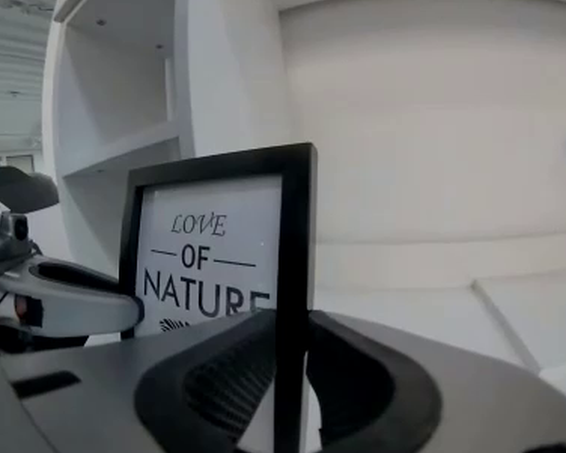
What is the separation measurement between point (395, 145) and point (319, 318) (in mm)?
311

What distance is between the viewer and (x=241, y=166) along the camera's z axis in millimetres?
121

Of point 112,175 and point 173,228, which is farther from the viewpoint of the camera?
point 112,175

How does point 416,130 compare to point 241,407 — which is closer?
point 241,407

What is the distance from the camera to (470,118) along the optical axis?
0.26 metres

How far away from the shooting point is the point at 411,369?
5.8cm

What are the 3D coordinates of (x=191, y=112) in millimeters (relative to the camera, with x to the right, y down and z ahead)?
(-67, -81, 147)

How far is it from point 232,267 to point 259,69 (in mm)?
245

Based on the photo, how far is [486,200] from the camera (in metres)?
0.28

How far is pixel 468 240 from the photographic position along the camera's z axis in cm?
29.7

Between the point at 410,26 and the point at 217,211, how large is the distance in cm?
40.5

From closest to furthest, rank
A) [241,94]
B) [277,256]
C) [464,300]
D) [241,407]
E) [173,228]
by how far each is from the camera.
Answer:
[241,407], [277,256], [173,228], [241,94], [464,300]

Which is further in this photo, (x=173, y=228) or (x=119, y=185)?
(x=119, y=185)

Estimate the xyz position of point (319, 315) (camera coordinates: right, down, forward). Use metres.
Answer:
(0.017, 0.043, 0.105)

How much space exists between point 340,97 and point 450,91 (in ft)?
0.58

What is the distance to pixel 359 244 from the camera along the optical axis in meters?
0.36

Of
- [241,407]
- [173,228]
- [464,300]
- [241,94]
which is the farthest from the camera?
[464,300]

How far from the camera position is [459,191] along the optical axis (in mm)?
292

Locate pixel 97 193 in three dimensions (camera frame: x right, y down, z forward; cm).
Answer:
(-29.0, -4.5, 30.1)

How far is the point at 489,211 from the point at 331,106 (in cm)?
30.9

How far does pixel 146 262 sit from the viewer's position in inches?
5.89

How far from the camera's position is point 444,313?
0.26 metres

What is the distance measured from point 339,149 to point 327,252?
17.1 cm
